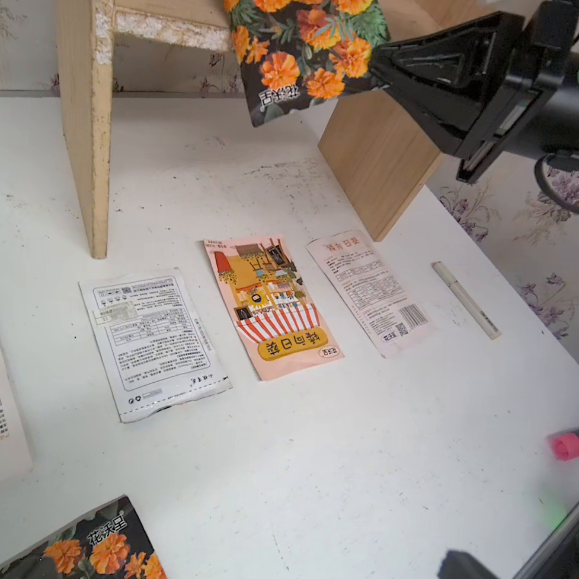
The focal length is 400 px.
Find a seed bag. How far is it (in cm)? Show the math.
Location: (304, 51)
Opposite edges: (239, 62), (389, 26)
Apparent size = √((389 − 239)² + (62 − 26)²) = 154 px
Physical size ≈ 10.4 cm
Depth = focal length × physical size ÷ apparent size = 400 × 10.4 ÷ 154 = 27.0 cm
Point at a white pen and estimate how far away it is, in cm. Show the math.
Location: (466, 298)
Opposite edges: (435, 262), (497, 338)
Apparent size = √((497 − 435)² + (338 − 262)²) = 98 px
Physical size ≈ 13.3 cm
Depth = focal length × physical size ÷ apparent size = 400 × 13.3 ÷ 98 = 54.3 cm
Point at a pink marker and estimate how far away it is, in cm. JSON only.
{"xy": [578, 439], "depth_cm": 48.8}
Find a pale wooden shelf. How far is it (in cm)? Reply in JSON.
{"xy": [89, 151], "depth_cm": 32.6}
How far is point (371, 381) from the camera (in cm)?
44.9
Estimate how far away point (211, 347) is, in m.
0.402
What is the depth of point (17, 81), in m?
0.520
